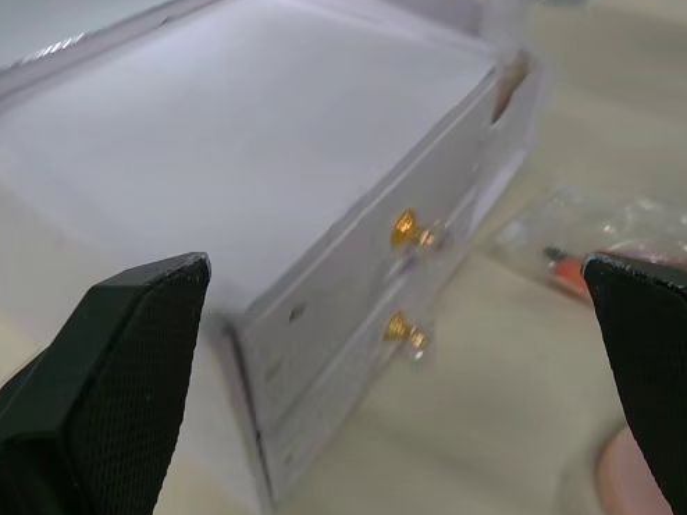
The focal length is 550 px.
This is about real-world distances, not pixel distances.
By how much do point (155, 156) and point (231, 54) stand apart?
0.223ft

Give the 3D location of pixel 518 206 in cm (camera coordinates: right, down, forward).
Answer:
(10.6, -3.1, 33.1)

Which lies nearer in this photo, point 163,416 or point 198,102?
point 163,416

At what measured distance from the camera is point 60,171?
6.26 inches

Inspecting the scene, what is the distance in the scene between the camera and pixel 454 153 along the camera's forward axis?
0.648 ft

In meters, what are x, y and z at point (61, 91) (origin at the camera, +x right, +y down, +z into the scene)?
(-0.100, -0.059, 0.190)

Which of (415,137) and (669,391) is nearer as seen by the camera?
(669,391)

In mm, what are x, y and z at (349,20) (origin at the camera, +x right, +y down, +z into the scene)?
(2, -103, 231)

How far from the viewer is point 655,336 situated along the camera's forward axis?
3.13 inches

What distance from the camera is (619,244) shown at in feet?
1.012

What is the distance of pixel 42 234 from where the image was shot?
0.148 metres

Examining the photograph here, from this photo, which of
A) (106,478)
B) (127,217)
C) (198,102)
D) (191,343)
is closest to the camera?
(106,478)

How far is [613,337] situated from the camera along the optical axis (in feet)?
0.299

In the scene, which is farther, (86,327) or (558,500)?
(558,500)

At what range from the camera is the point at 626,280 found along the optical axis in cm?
8.6

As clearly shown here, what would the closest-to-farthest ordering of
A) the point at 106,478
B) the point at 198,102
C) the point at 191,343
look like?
1. the point at 106,478
2. the point at 191,343
3. the point at 198,102

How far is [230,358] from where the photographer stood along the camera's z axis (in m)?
0.123

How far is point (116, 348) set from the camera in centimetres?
6.4

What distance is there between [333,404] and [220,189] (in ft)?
0.305

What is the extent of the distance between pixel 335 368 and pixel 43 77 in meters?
0.145

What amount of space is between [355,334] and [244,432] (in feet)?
0.174

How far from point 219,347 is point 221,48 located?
0.461ft

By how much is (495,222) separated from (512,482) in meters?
0.153
